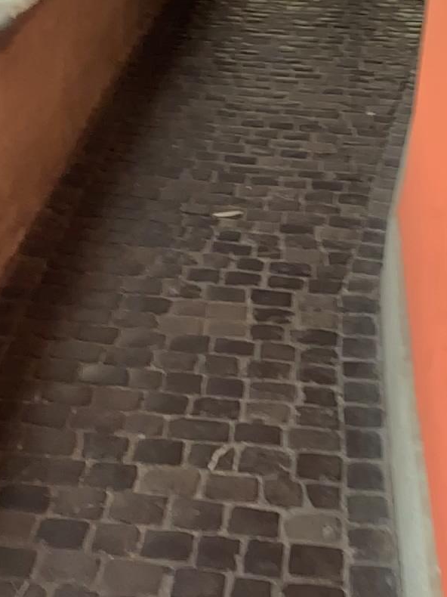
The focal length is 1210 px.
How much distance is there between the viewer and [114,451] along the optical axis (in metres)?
2.46

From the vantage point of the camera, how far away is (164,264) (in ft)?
10.6

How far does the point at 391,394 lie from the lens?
2.67m

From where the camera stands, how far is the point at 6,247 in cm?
310

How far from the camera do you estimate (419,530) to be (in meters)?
2.02

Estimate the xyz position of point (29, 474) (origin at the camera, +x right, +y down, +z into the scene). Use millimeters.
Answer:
(-384, 347, 2376)

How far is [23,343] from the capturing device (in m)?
2.81

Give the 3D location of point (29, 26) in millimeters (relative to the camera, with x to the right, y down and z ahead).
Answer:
(-519, -724, 3241)

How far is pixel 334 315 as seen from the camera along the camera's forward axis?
300 centimetres

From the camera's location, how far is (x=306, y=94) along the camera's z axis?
4.63m

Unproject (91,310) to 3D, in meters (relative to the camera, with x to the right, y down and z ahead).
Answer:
(-0.33, 0.03, 2.98)

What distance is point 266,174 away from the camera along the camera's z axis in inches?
152
